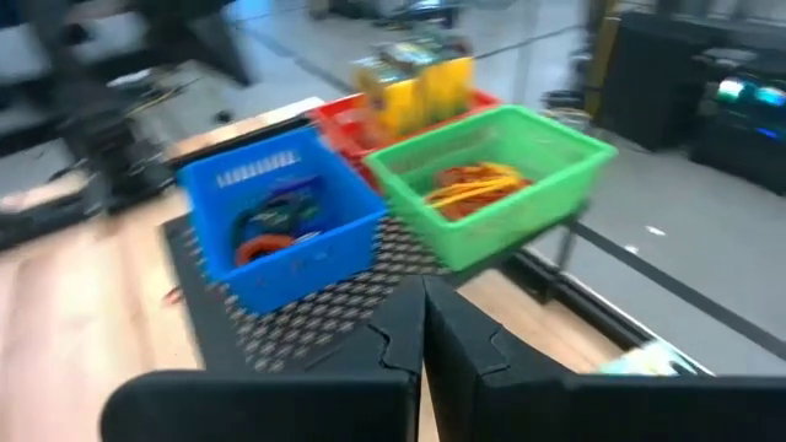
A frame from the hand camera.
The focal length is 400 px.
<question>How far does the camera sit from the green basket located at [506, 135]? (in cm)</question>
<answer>Around 36.8 cm</answer>
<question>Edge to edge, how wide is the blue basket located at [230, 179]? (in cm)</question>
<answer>Around 11.3 cm</answer>
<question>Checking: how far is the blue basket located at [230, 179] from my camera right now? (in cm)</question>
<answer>Around 34.5 cm</answer>
